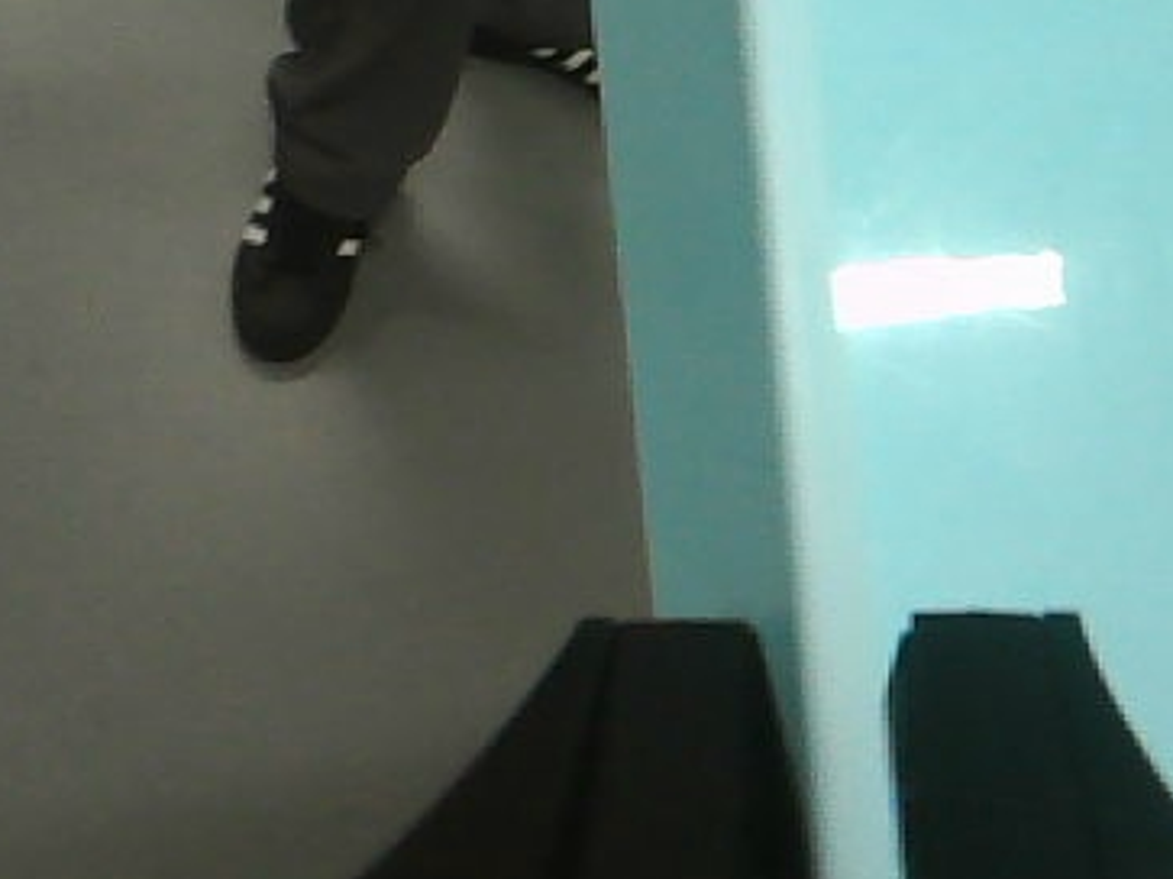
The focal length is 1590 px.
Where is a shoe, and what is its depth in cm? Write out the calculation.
Pixel: (295, 266)
Edges: (255, 358), (320, 210)
Size in the image = √((320 − 255)² + (358 − 210)²) = 162 px
True size ≈ 14.7 cm
Depth = focal length × true size ÷ size in the image = 1590 × 14.7 ÷ 162 = 144.3 cm
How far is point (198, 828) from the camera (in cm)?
123.3
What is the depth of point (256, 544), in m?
1.32
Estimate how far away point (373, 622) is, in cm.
132.5
